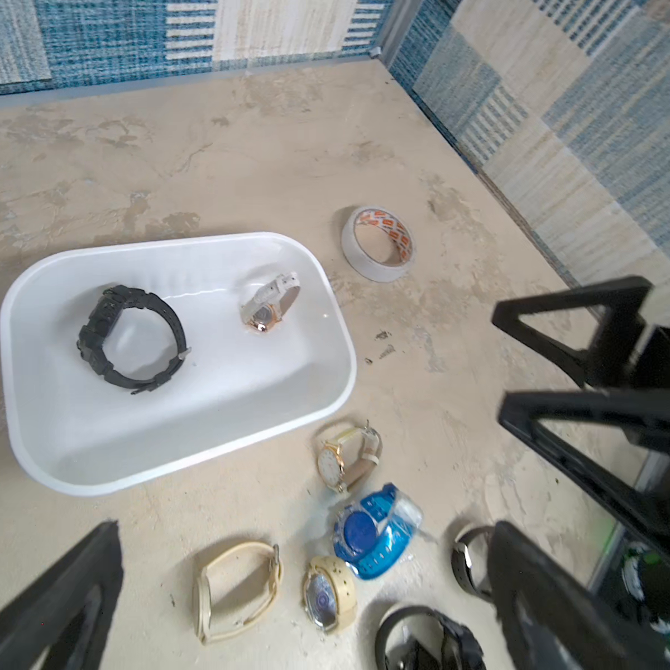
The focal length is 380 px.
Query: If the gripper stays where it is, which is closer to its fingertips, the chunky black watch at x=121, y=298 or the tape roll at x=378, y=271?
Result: The chunky black watch
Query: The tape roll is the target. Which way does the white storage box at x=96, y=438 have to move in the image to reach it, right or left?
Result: Right
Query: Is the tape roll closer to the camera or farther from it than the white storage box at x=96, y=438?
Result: Farther
